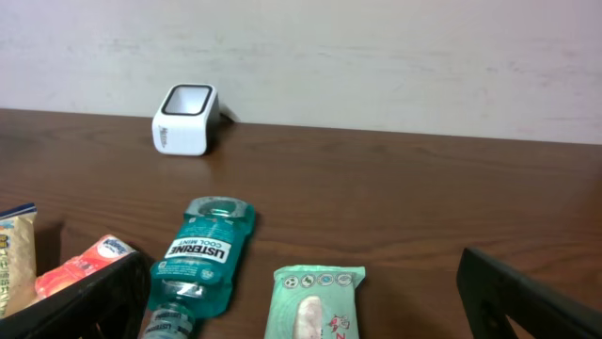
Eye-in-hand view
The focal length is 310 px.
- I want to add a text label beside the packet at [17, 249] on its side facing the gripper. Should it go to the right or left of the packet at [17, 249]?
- Right.
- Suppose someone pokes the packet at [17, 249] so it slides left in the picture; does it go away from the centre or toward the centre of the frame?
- Away from the centre.
